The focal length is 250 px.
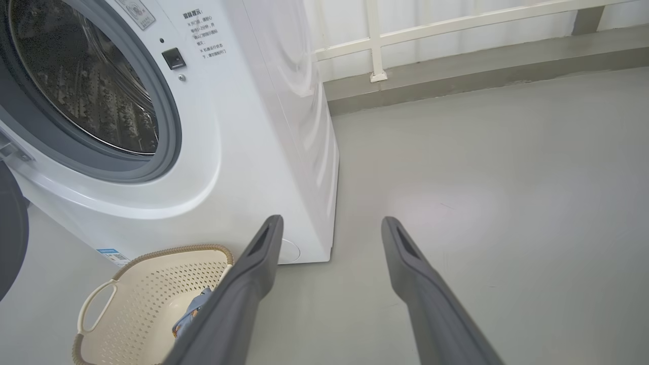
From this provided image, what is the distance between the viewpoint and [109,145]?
478 mm

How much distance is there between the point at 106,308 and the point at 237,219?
1.041 ft

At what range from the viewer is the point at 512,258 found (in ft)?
1.522

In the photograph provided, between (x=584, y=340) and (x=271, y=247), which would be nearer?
(x=271, y=247)

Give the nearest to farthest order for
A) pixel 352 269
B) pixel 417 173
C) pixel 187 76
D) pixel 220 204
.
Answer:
pixel 187 76 → pixel 220 204 → pixel 352 269 → pixel 417 173

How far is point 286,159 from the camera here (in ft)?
1.203

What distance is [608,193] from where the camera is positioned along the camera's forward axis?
0.505 metres

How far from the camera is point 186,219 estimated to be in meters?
0.477

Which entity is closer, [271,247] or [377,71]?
[271,247]

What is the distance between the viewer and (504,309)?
406 millimetres

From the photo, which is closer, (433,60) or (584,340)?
(584,340)

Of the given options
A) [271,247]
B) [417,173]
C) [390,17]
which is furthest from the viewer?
[390,17]

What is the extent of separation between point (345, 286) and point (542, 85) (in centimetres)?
101.0

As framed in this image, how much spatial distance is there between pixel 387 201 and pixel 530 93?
0.705 metres

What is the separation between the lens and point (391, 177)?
0.717 metres

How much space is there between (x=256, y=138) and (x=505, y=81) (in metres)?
1.036

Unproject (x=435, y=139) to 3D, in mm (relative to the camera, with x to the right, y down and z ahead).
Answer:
(352, -139, 801)

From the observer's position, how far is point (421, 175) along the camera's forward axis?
0.694m

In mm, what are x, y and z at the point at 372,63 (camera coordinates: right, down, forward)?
(213, -534, 1122)

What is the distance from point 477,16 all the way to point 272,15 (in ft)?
3.139

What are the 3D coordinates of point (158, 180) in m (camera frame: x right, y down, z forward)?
(-0.296, -0.004, 0.441)

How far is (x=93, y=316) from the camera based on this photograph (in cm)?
46.0

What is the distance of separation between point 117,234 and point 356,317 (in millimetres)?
534
